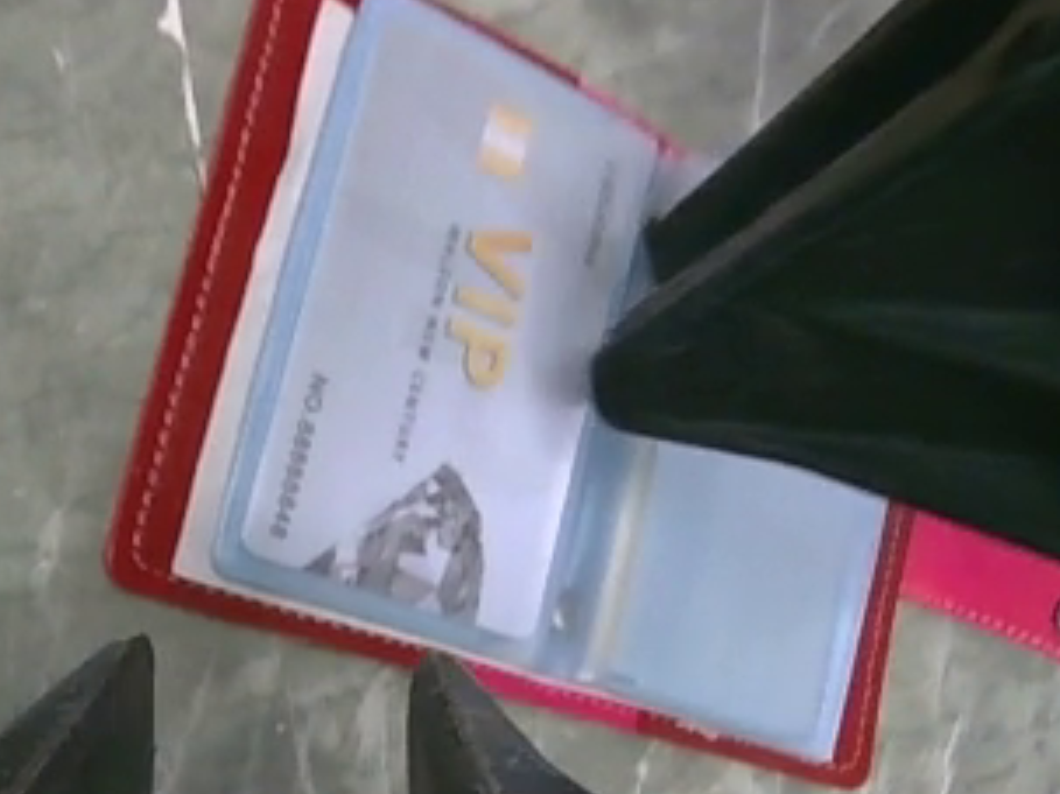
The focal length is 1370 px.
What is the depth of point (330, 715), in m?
0.21
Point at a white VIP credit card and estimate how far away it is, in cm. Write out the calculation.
Location: (470, 211)
Endpoints: (369, 616), (510, 53)
Size in pixels = √((510 - 369)² + (616 - 53)²) = 580 px
Physical size ≈ 9.5 cm
Depth = focal length × physical size / size in pixels = 1370 × 9.5 / 580 = 22.4 cm
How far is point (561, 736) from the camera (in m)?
0.23
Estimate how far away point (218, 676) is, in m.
0.20
